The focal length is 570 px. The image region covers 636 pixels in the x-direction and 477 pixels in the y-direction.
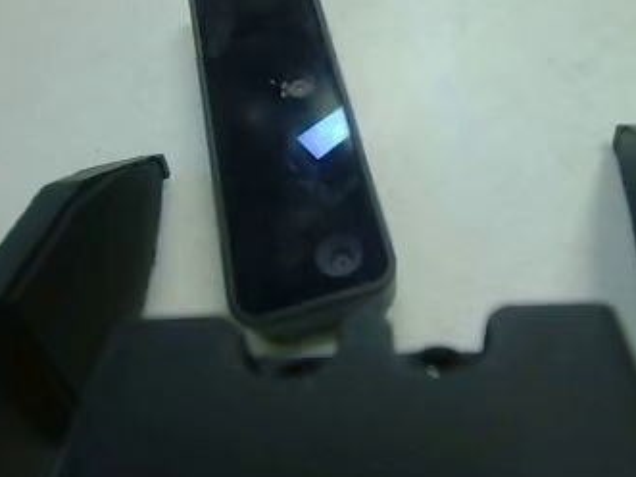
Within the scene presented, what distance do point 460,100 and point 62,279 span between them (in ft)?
0.276

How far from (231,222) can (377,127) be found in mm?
40

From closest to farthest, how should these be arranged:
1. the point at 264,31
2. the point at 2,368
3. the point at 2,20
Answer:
1. the point at 2,368
2. the point at 264,31
3. the point at 2,20

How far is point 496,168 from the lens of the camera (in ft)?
0.374

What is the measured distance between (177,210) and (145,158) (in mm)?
12

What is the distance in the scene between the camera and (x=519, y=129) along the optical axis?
0.383 ft

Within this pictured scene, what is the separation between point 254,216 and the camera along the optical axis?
4.09 inches

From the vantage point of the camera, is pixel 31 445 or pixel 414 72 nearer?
pixel 31 445

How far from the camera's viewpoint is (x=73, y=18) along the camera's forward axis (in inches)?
6.01

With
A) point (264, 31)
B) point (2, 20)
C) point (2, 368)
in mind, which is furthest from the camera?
point (2, 20)

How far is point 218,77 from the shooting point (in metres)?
0.117

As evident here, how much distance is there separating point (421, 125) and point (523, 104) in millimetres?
23

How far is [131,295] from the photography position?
10.9cm

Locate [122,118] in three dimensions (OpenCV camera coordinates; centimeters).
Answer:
(-4.5, -2.8, 13.6)

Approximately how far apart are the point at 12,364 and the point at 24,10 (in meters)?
0.114

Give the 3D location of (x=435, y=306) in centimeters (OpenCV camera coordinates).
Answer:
(2.2, 1.3, 10.6)

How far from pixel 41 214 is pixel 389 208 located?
61 mm

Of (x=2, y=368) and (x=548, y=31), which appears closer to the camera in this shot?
(x=2, y=368)

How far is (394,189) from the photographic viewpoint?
117mm

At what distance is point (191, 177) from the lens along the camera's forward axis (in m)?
0.126

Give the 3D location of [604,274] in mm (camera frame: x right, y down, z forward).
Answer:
(53, 7, 102)

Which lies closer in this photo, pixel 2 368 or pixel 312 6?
pixel 2 368

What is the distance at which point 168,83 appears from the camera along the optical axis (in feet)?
0.453
